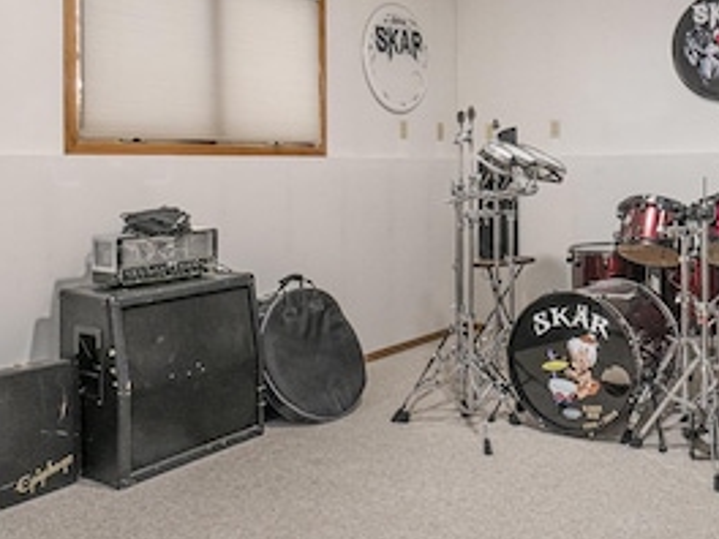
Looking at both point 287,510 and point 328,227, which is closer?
point 287,510

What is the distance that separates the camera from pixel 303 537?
2555mm

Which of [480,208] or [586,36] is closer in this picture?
[480,208]

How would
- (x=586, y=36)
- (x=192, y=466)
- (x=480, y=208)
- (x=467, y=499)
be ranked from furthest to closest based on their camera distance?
1. (x=586, y=36)
2. (x=480, y=208)
3. (x=192, y=466)
4. (x=467, y=499)

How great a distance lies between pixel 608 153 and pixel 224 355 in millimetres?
2724

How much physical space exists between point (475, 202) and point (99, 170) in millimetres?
1677

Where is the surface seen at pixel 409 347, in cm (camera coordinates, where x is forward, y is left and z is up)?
(506, -36, -48)

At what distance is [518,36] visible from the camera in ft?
16.5

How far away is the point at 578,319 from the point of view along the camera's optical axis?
310 cm

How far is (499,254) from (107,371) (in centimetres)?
181

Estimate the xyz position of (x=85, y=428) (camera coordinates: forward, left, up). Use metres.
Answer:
(3.21, 0.97, -0.57)

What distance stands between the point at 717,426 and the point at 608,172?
223 centimetres

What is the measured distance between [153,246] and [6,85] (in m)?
0.83

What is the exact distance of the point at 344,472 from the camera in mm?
3068

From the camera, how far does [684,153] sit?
4374mm

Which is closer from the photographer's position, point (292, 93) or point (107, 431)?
point (107, 431)

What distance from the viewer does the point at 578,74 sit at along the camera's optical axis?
4.78 m

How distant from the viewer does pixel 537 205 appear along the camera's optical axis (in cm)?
506

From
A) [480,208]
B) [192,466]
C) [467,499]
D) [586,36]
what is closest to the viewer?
[467,499]

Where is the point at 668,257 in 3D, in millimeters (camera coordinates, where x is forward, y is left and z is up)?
(2868, -1224, 43)

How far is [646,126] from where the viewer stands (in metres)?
4.53

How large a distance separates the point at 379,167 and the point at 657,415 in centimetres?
241

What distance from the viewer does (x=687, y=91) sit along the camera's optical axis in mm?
4314
